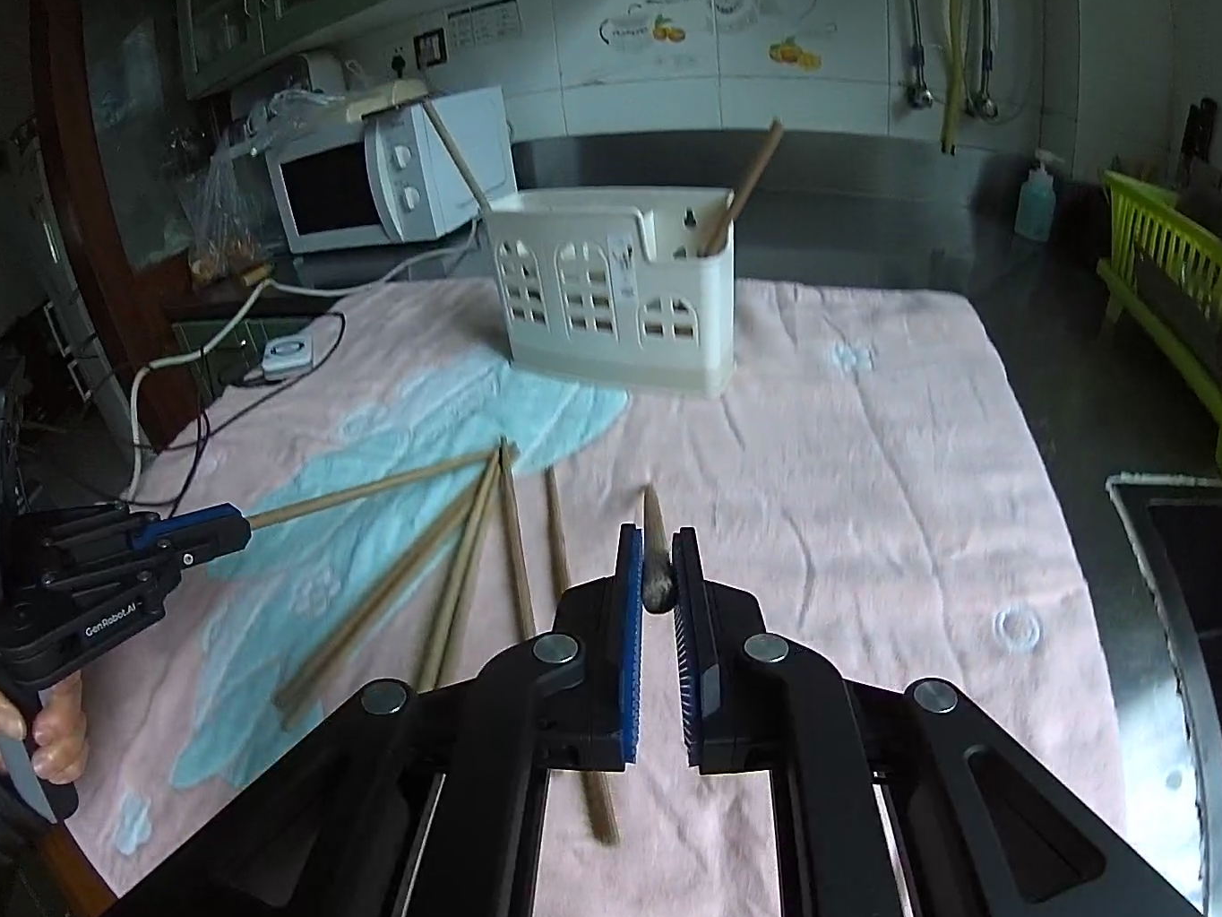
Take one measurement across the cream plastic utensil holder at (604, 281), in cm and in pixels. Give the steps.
Physical span ≈ 15.7 cm
Opposite edges: (610, 187), (610, 383)
Span in the image = 383 - 187 = 196 px
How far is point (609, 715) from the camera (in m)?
0.069
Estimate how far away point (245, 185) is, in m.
0.982
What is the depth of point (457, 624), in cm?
26.2
